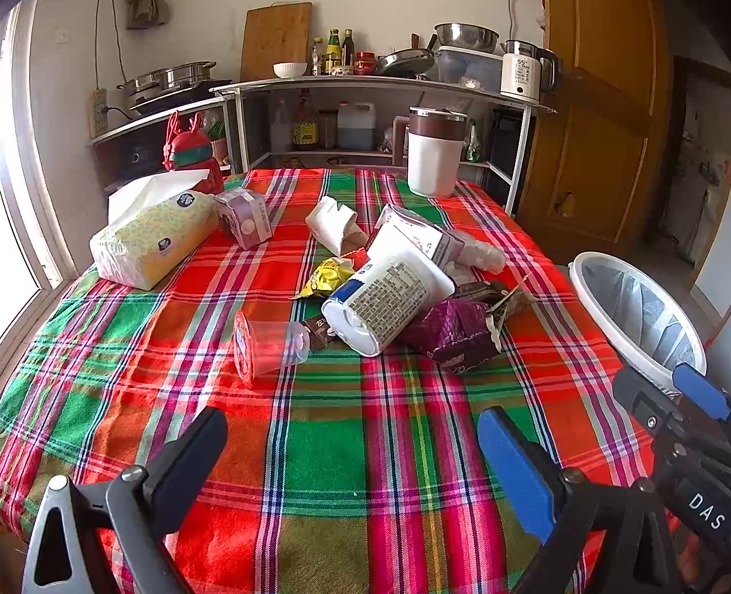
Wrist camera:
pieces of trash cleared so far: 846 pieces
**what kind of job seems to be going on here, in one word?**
cleaning

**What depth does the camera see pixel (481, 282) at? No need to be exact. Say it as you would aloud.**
ten inches

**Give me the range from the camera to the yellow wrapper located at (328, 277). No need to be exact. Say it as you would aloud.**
nine inches

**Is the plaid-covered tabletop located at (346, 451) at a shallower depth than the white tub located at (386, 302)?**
yep

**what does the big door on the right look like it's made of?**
it looks like it's made of wood.

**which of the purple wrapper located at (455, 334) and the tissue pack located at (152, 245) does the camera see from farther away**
the tissue pack

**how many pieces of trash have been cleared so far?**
846 pieces of trash have been cleared so far.

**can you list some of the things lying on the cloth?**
tissue pack, clear cup, white canister, crumpled wrappers

